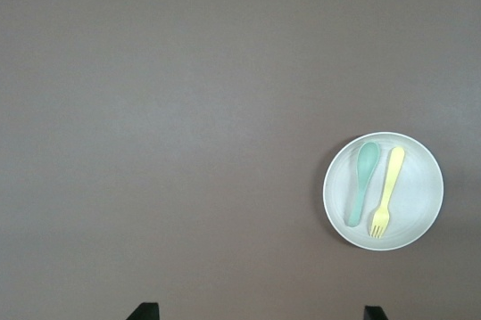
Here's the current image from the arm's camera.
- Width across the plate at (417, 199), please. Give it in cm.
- About 20.1 centimeters
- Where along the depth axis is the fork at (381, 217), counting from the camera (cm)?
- About 58.8 centimeters
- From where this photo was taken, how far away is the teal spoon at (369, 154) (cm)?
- About 57.5 centimeters
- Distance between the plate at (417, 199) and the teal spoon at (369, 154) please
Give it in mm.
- About 116 millimeters
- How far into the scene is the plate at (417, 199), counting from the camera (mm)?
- About 592 millimeters
